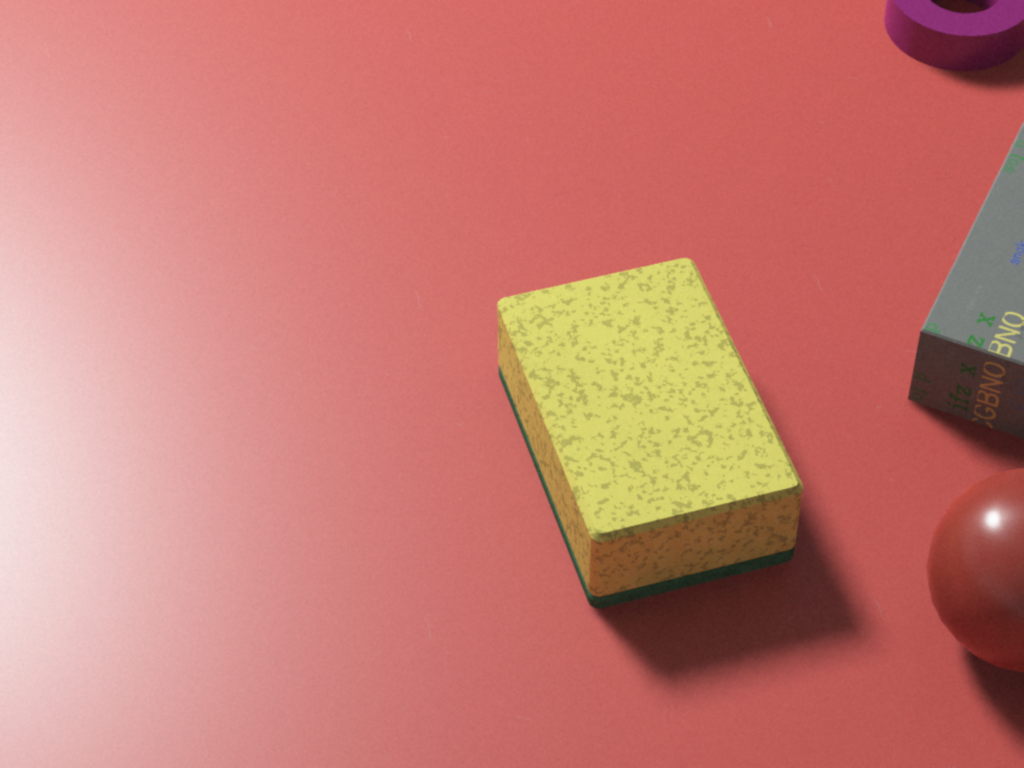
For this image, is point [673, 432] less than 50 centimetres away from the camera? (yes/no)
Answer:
No.
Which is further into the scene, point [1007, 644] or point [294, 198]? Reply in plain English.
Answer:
Comparing how far point [1007, 644] and point [294, 198] are from the camera, the farther is point [294, 198].
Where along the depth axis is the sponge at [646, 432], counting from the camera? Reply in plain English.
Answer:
The image puts the sponge at [646, 432] at a depth of 78.9 centimetres.
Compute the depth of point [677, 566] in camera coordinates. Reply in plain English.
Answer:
In this image, the depth of point [677, 566] is roughly 78.4 centimetres.
